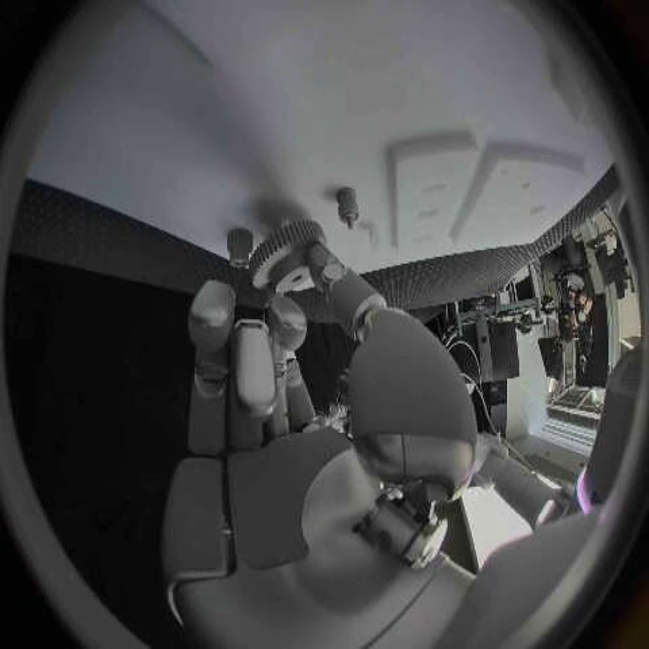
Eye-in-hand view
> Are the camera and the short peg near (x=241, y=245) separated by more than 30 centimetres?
No
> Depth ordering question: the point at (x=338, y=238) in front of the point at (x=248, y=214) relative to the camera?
No
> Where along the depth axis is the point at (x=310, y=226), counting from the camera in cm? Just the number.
11.3
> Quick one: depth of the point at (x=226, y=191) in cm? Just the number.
9.5
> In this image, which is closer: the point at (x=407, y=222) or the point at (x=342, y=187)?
point at (x=342, y=187)
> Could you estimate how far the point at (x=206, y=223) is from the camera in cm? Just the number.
11.8
